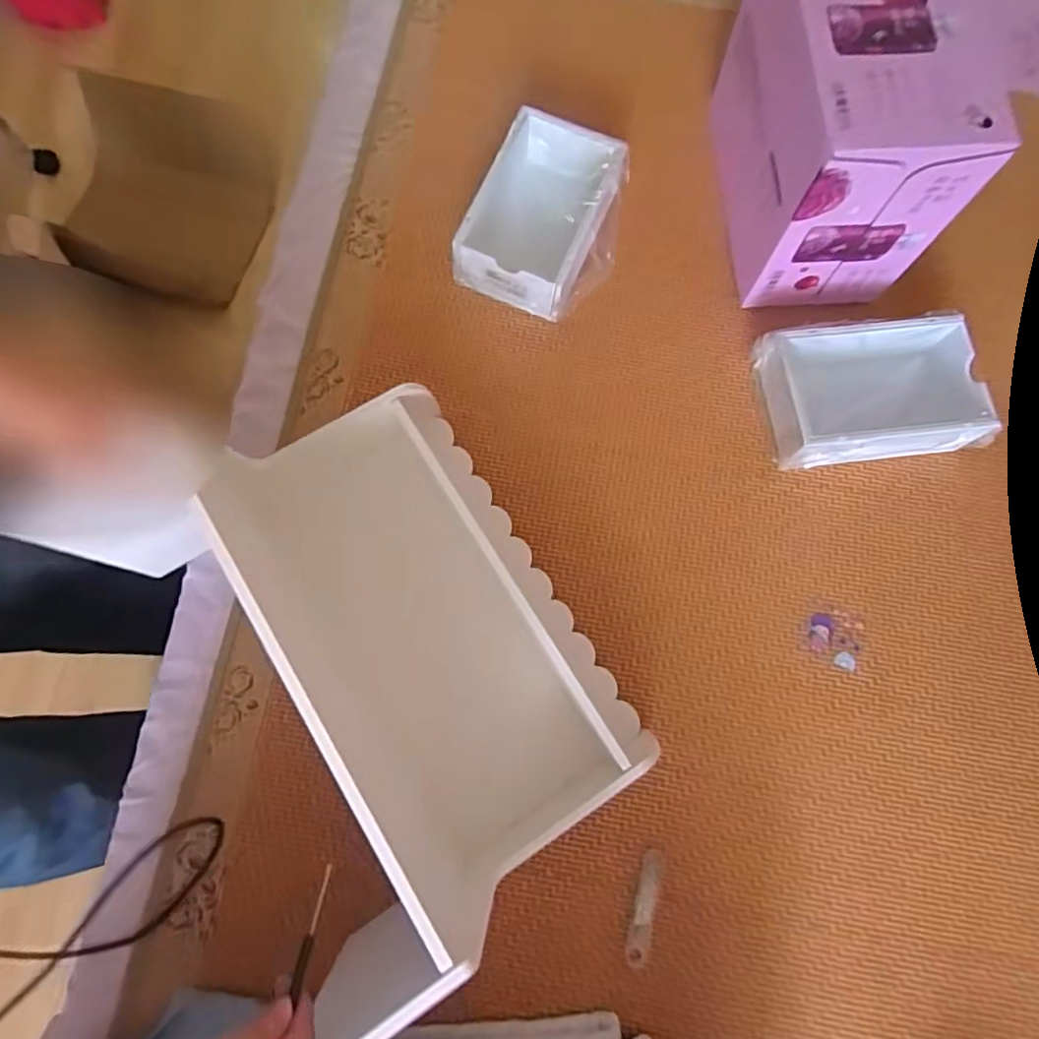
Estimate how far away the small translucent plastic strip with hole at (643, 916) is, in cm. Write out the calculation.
Endpoints: (653, 849), (634, 968)
Real size ≈ 10.1 cm
Size in pixels = √((653 - 634)² + (968 - 849)²) = 121 px
Focal length ≈ 620 px
Depth = focal length × real size / size in pixels = 620 × 10.1 / 121 = 51.8 cm
